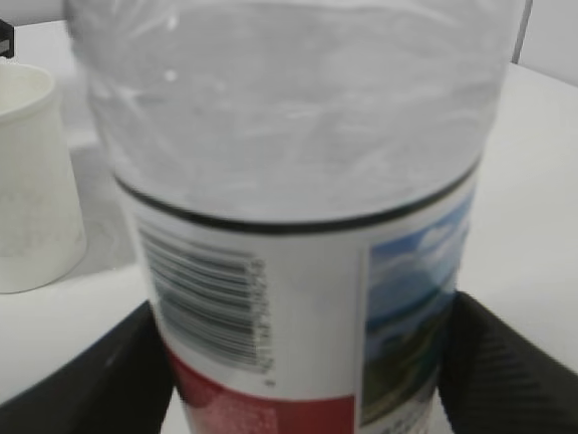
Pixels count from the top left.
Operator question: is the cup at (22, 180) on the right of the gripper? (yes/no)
No.
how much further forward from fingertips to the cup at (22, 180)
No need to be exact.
The gripper's remaining advance to be level with the cup at (22, 180) is 10 centimetres.
